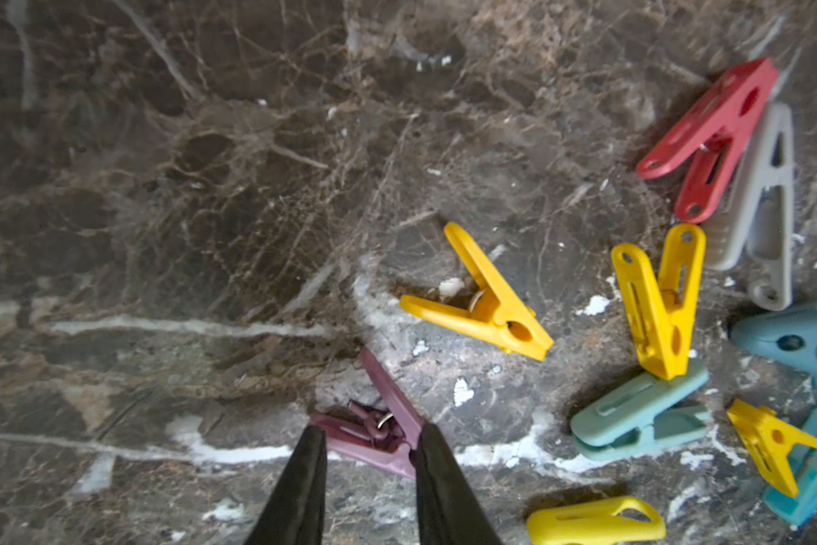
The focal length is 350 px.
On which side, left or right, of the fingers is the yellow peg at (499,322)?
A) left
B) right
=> B
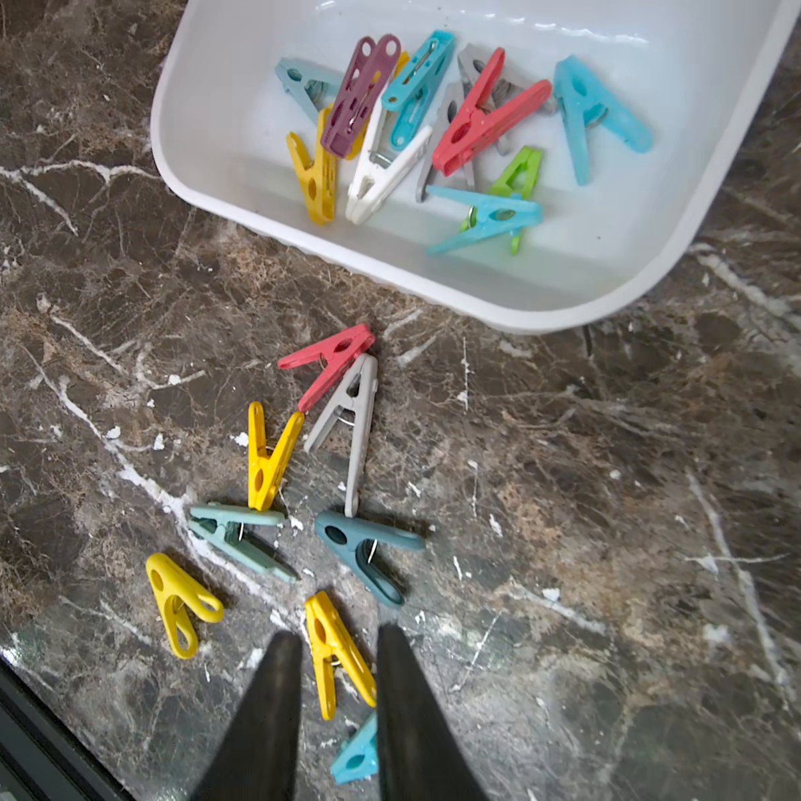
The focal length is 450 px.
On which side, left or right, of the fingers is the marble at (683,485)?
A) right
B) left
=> A
